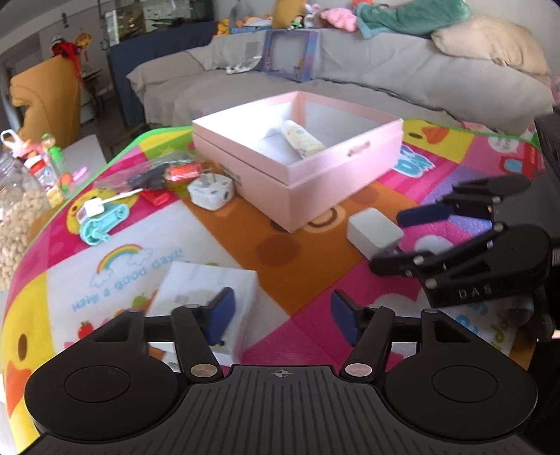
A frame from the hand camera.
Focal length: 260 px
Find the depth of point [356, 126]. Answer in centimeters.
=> 35.1 cm from the camera.
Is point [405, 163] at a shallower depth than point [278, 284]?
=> no
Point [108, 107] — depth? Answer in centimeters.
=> Point [108, 107] sits about 285.1 cm away.
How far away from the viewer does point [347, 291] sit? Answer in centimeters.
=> Roughly 19.7 cm from the viewpoint.
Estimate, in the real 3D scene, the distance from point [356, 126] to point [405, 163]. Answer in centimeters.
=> 8.9 cm or so.
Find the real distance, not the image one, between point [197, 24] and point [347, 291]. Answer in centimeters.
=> Best guess: 248.9 cm.
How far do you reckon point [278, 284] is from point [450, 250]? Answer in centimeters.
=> Just about 13.2 cm.
